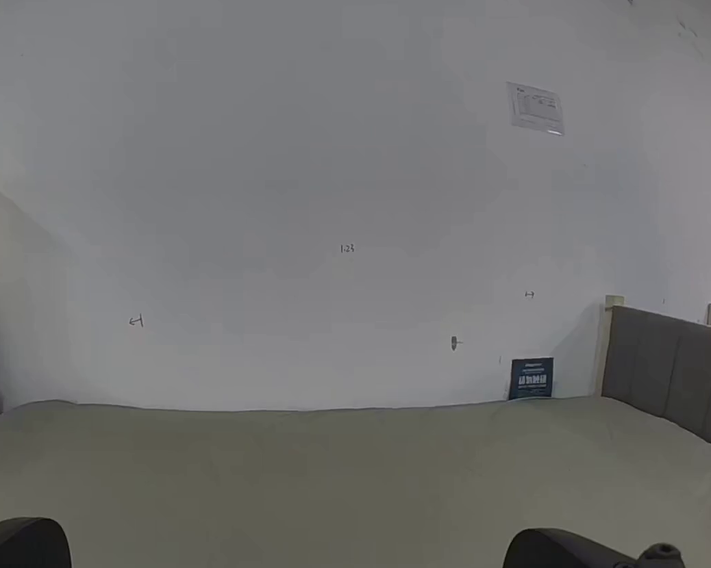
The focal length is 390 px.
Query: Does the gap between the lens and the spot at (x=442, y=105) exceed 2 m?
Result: No.
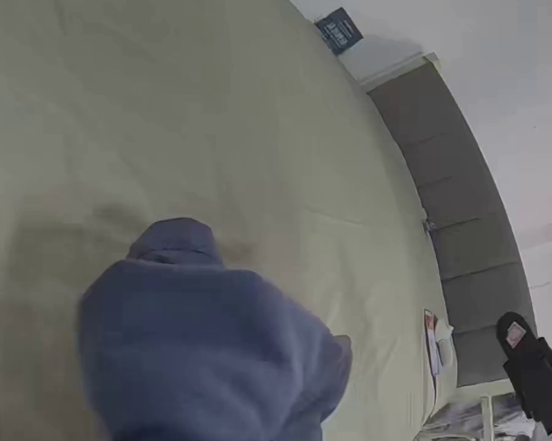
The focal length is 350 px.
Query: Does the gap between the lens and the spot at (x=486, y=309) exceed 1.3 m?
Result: No.
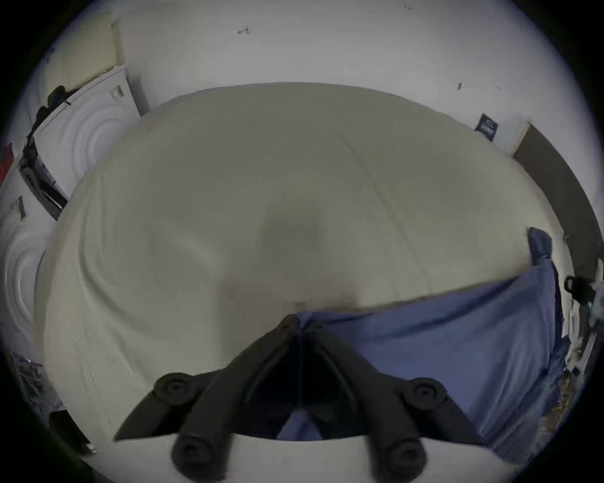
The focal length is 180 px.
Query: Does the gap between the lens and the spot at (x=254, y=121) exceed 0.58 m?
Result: No.
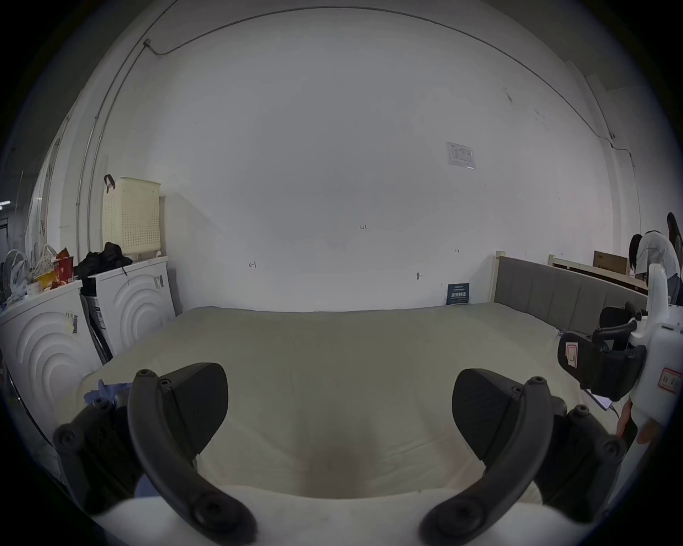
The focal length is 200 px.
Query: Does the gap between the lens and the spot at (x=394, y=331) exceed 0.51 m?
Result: Yes.
